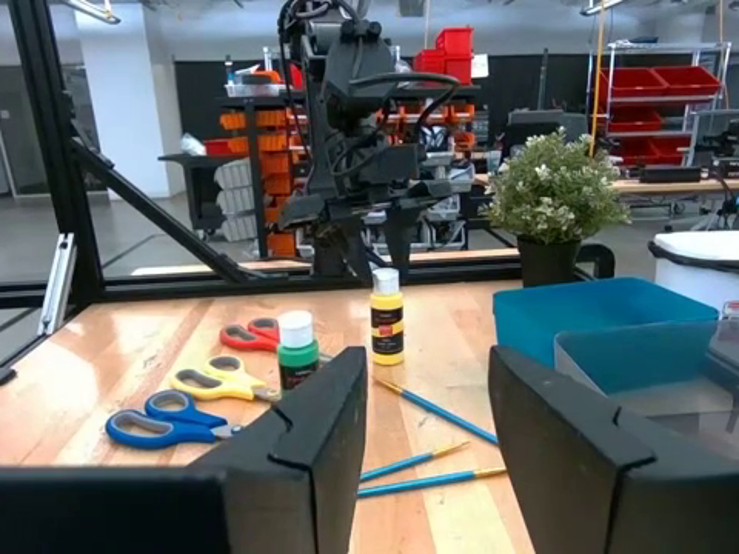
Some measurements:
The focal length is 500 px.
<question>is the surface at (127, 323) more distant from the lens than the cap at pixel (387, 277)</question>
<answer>Yes</answer>
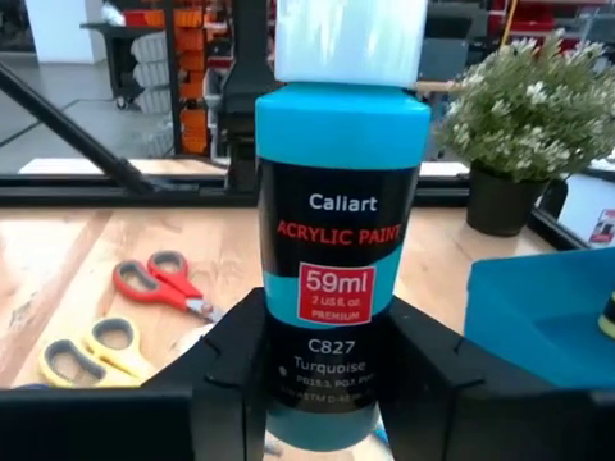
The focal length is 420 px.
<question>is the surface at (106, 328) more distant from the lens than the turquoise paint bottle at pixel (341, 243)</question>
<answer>Yes</answer>
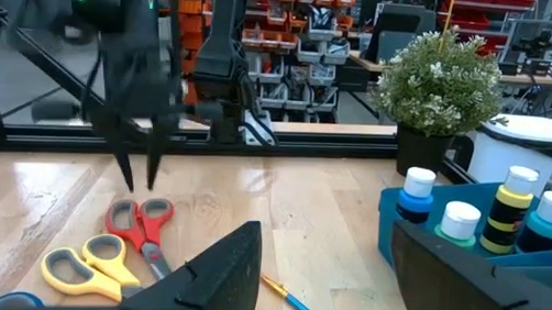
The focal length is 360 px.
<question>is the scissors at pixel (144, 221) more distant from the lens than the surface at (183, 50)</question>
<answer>No</answer>
